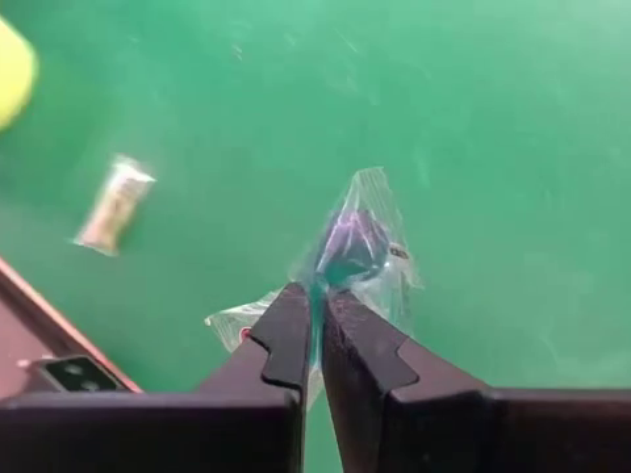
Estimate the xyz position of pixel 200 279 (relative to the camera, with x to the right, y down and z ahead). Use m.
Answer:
(-0.081, 0.030, 0.295)

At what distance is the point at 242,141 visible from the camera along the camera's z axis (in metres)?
0.31

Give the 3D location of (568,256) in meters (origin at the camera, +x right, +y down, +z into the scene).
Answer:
(0.139, 0.011, 0.246)

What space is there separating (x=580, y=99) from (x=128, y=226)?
0.31 m

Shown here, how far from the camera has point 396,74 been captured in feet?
0.95

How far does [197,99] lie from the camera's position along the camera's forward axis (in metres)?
0.32

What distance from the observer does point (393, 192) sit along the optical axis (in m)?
0.27

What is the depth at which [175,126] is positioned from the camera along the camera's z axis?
1.062 feet

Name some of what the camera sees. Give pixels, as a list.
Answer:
- clear wrapper (322,268)
- candy (356,243)

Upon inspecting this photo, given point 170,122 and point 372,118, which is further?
point 170,122

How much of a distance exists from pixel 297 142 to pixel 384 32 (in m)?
0.10

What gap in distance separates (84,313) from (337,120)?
0.24 metres

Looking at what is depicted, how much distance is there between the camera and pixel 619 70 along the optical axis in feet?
0.84

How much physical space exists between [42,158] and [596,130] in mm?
408

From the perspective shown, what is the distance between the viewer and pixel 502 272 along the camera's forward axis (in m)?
0.25

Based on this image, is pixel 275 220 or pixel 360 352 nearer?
pixel 360 352

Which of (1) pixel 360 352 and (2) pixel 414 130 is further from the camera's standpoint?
(2) pixel 414 130

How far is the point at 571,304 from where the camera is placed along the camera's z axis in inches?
9.51
